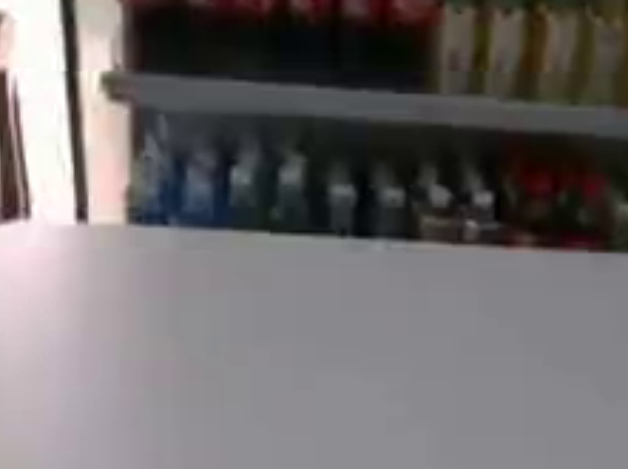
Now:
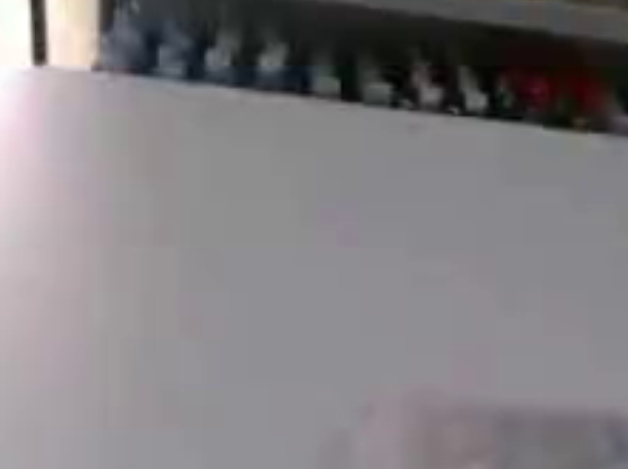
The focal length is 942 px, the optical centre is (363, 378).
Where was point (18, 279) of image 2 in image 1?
[90, 426]
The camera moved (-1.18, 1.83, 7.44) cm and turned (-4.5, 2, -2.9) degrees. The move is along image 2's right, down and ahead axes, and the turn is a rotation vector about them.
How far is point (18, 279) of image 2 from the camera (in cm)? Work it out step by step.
Same point in image 1: (90, 426)
Lens distortion: small
Without the rotation = (90, 426) rotated by (4.5, -2, 2.9) degrees = (54, 337)
Disparity in y = 337 − 279 = 58 px
Pixels from centre = 337 − 378 = -41 px
Depth = (focal length × move down − pixels from centre × move ahead) / disparity = (942 × 1.83 − (-41) × 7.44) / 58 = (1723.86 − (-305.04)) / 58 = 2028.9 / 58 = 35.0 cm
